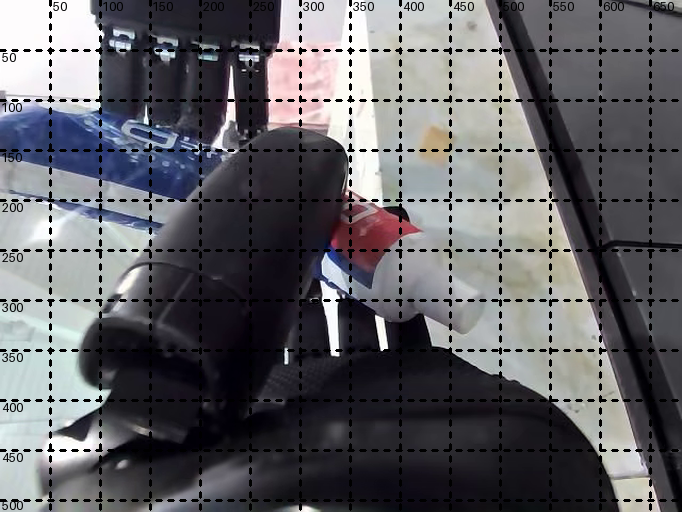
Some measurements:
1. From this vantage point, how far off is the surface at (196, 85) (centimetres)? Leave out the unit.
16.8
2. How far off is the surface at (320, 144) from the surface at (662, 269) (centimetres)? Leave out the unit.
32.4
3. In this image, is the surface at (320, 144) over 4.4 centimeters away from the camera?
yes
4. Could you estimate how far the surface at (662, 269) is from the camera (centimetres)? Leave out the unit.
25.2
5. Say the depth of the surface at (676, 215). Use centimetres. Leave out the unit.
27.8
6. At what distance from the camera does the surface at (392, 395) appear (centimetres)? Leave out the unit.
5.4
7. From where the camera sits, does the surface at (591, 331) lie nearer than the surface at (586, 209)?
yes
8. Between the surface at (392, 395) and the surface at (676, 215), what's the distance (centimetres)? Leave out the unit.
37.4
